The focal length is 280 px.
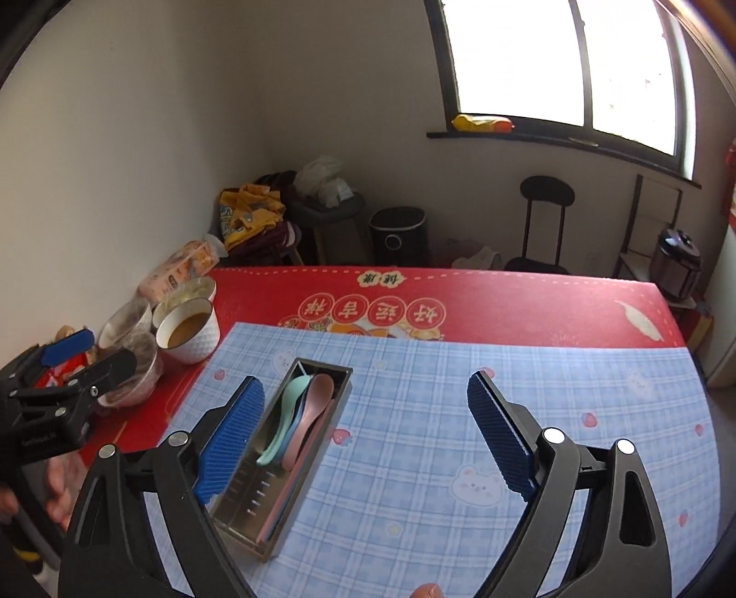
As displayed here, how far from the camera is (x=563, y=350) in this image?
1.230 ft

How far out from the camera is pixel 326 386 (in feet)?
1.278

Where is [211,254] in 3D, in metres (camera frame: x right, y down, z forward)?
(-0.473, -0.160, 0.792)

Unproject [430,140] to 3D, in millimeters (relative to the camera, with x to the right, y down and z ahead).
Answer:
(277, -672, 999)

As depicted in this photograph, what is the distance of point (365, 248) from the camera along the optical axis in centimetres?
139.5

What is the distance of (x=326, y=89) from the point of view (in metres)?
0.951

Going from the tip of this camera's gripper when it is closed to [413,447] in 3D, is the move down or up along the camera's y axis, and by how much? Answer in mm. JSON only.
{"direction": "down", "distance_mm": 142}

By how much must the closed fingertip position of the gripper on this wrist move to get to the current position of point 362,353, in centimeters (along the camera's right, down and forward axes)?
(-0.2, 4.1, 32.9)

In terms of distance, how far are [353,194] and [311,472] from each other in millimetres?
988

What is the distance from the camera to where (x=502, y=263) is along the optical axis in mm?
1128

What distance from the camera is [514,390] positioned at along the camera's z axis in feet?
1.145

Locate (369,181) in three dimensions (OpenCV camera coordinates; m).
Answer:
(0.028, -0.551, 1.185)

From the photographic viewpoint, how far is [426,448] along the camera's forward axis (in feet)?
1.045

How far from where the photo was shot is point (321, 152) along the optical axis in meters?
1.151

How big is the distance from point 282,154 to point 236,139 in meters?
0.265

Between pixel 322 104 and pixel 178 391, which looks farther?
pixel 322 104

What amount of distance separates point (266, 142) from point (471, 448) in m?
1.430

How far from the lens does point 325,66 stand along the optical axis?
0.879 m

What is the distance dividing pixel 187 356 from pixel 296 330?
0.739 feet

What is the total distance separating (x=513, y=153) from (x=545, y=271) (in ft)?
1.632

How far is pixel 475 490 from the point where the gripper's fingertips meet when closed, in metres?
0.257

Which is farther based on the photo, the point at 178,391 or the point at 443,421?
the point at 178,391

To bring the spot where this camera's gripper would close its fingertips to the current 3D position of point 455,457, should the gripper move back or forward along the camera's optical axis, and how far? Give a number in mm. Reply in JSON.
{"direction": "forward", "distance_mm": 171}

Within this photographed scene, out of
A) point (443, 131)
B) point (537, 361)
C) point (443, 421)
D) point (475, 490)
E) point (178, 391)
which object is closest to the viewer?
point (475, 490)

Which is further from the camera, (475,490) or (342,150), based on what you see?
(342,150)

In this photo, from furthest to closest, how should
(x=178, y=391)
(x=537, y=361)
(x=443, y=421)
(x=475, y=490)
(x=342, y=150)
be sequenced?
(x=342, y=150)
(x=178, y=391)
(x=537, y=361)
(x=443, y=421)
(x=475, y=490)

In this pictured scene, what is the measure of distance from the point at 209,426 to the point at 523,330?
1.560 feet
